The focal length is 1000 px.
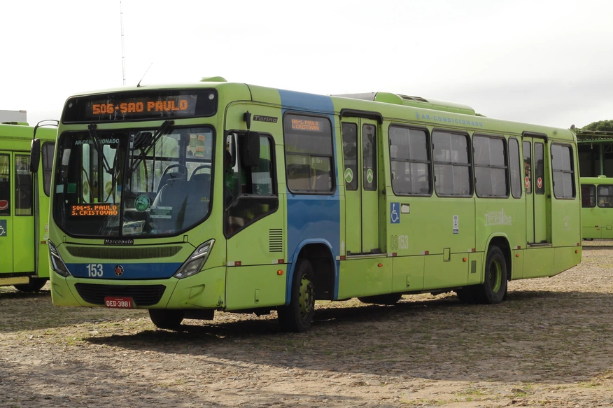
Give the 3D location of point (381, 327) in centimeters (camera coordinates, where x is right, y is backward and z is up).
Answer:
(107, -1442, -177)

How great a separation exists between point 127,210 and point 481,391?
17.1ft

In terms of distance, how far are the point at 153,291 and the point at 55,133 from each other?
9.99 m

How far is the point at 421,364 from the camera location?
1072 centimetres

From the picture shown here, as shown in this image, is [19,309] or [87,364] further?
[19,309]

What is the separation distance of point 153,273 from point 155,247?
12.2 inches

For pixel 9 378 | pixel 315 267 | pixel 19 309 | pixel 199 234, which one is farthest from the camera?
pixel 19 309

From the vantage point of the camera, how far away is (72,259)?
41.1 ft

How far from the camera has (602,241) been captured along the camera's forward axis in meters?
53.6

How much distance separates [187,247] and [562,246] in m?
11.0

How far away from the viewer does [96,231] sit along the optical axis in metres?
12.4

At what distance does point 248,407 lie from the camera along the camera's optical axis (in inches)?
324

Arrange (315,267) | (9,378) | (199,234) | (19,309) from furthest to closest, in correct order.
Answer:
(19,309), (315,267), (199,234), (9,378)

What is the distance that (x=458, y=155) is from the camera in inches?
687

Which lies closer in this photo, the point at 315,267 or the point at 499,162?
the point at 315,267

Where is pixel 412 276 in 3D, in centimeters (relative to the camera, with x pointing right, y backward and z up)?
(168, -1586, -115)

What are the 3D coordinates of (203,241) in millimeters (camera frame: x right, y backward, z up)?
(-1223, -11882, -439)

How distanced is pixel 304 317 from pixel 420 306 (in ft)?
17.1

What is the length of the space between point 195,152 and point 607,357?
5.31 meters

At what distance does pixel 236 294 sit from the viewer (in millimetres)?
12204

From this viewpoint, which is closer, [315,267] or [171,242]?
[171,242]

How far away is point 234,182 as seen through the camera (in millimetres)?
12327

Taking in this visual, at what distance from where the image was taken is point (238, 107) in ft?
40.8
